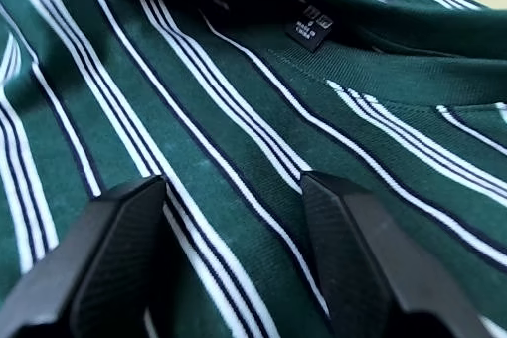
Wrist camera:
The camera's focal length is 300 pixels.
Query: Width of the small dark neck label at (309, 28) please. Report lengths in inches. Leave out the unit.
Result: 0.6
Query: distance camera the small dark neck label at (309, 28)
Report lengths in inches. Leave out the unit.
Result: 5.3
